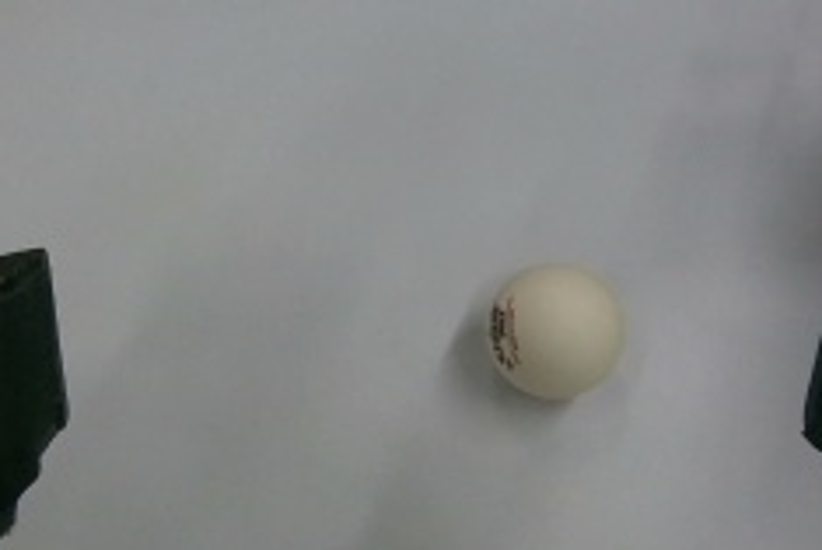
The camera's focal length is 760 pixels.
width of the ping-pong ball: 3.6 cm
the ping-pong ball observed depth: 21.0 cm
